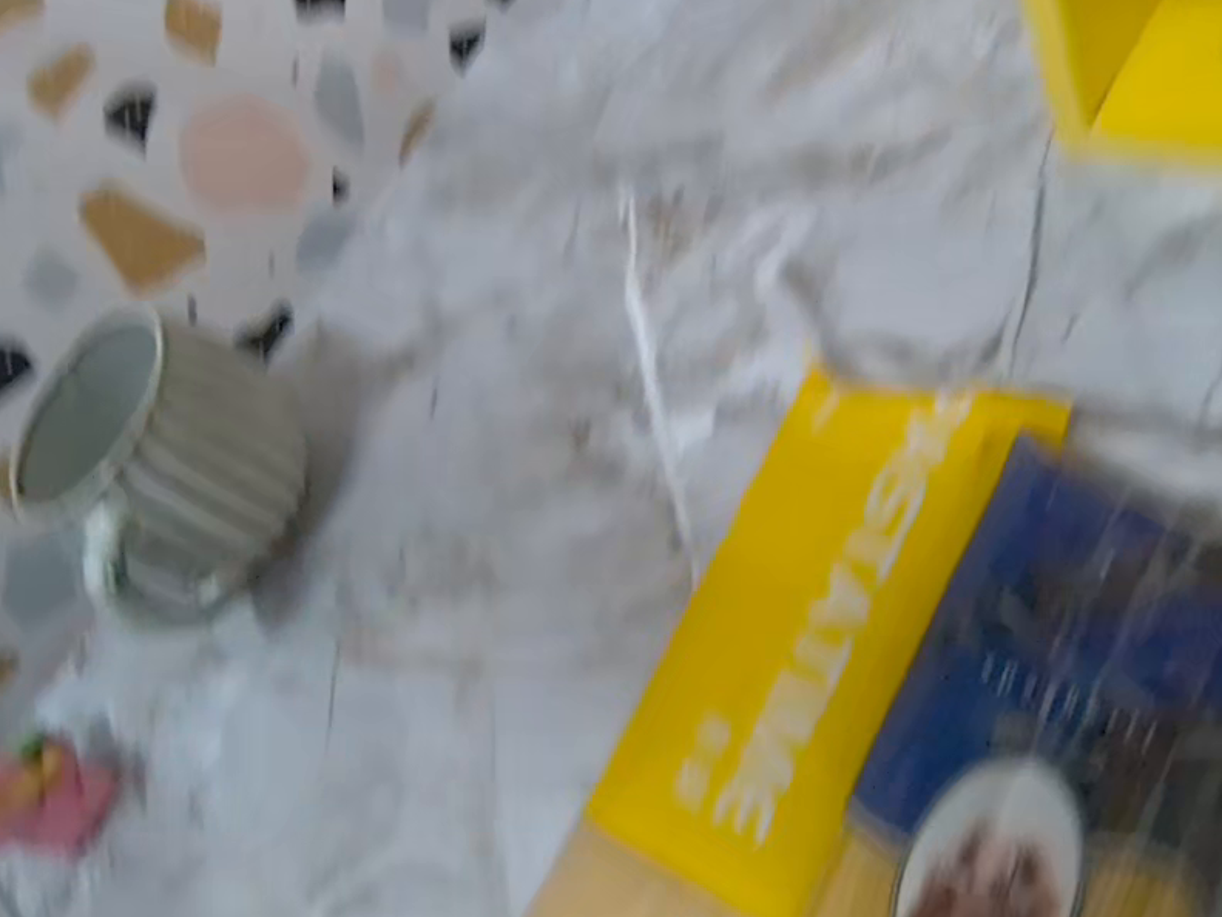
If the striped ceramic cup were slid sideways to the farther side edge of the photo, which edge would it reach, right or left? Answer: right
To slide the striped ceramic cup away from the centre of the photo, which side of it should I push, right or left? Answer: right
